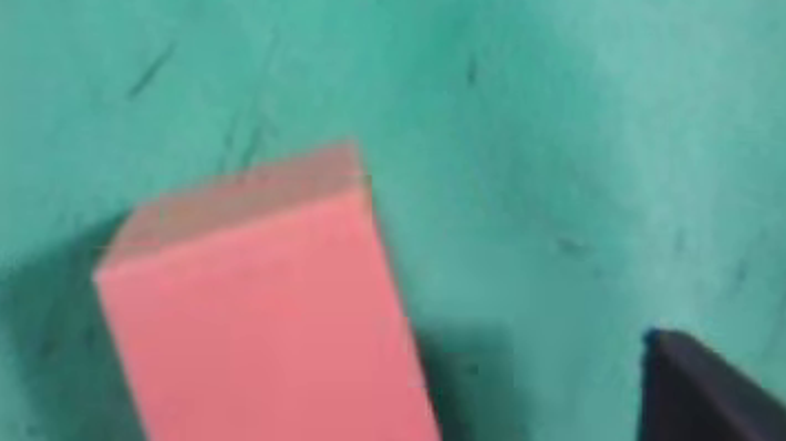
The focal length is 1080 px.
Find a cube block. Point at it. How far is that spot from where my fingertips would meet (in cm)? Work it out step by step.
Where the fingertips would meet: at (295, 327), depth ≈ 12.1 cm
Cube block: at (271, 337), depth ≈ 11.3 cm
Ahead = object depth - fingertip depth = 11.3 - 12.1 = -0.8 cm
Right of the fingertips ≈ -0.2 cm
Down from the fingertips ≈ -0.1 cm
Straight-line distance = sqrt(ahead^2 + right^2 + down^2) = sqrt((-0.8)^2 + (-0.2)^2 + (-0.1)^2) = 0.8 cm
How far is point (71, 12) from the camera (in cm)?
14.0
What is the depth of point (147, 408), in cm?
11.4
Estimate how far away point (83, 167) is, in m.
0.14
